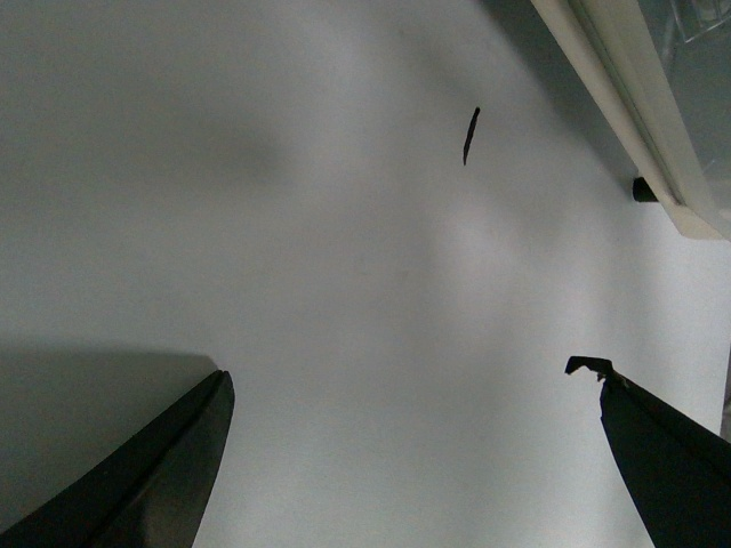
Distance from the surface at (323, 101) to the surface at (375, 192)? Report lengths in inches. 1.1 in
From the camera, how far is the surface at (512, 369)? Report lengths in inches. 7.2 in
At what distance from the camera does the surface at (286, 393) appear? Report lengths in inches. 4.4 in
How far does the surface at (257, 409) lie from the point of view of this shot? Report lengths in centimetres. 10.6 cm
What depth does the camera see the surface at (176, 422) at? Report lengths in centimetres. 8.1 cm
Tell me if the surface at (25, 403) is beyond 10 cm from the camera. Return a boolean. false
